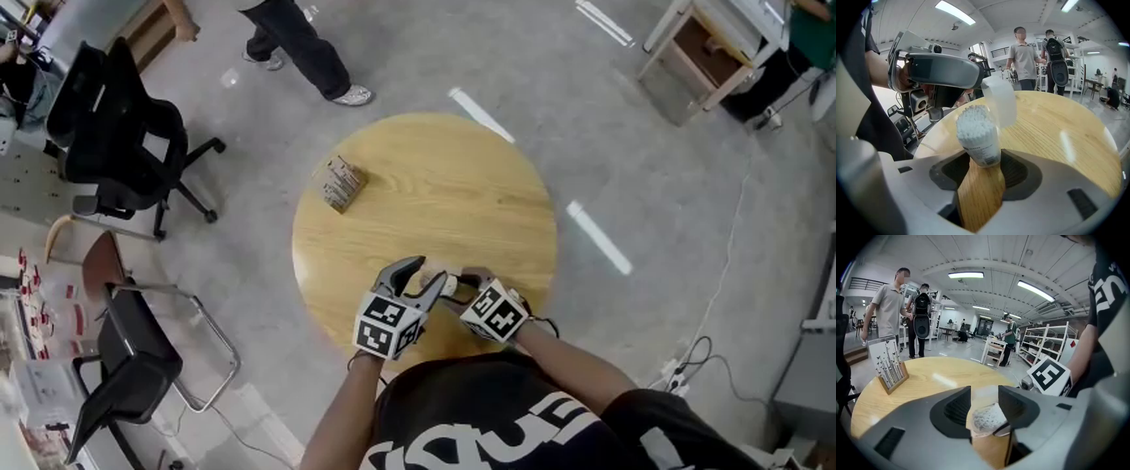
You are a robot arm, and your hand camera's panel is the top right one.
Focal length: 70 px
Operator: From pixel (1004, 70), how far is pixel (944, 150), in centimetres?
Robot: 38.6 centimetres
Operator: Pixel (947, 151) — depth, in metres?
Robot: 0.149 metres
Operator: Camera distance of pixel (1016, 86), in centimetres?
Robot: 316.2 centimetres
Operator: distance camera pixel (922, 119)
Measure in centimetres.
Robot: 180.8 centimetres
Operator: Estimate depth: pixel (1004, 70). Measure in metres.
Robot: 0.285 metres
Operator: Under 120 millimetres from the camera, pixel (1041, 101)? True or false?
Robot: False
